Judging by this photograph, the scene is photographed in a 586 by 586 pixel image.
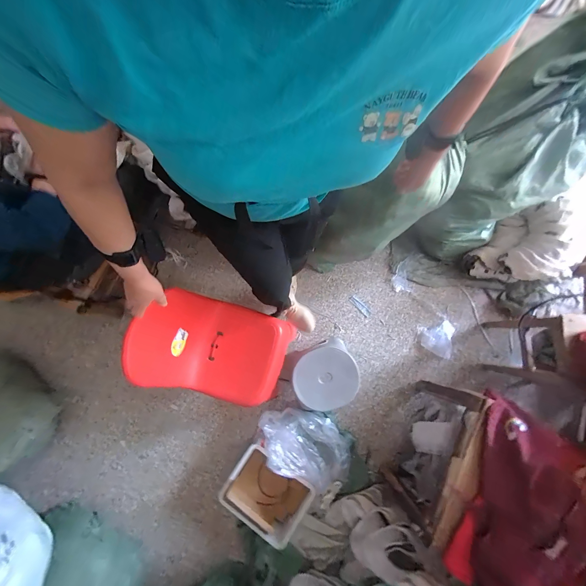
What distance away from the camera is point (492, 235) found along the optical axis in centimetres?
113.6

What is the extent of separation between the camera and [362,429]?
3.876ft

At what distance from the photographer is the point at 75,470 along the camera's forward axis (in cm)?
112.8

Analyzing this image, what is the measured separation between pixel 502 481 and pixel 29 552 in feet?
4.768

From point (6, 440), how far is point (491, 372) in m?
2.114

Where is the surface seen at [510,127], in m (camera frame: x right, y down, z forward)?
(0.691, -0.526, 0.836)

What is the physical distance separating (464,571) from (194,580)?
1003 mm

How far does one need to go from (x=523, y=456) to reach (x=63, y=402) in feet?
5.627

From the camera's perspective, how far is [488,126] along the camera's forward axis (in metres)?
0.851

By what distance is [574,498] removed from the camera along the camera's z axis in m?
0.664

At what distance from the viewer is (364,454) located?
114.0 cm

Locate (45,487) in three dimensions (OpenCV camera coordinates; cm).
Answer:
(-99.8, 78.3, 106.4)

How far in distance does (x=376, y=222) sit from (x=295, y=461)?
36.24 inches

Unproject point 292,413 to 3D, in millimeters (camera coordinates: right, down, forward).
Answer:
(-1, 522, 1143)

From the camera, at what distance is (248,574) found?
3.533 ft

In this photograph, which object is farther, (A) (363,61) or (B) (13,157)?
(B) (13,157)

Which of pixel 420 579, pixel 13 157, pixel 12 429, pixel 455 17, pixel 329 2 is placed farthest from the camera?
pixel 12 429

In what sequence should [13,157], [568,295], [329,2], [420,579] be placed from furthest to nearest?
1. [568,295]
2. [13,157]
3. [420,579]
4. [329,2]

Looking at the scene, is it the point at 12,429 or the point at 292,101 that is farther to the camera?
the point at 12,429

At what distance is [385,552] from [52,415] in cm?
143.6

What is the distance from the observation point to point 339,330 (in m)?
1.274

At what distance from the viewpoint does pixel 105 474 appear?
1.147 metres

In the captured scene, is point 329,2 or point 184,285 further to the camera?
point 184,285
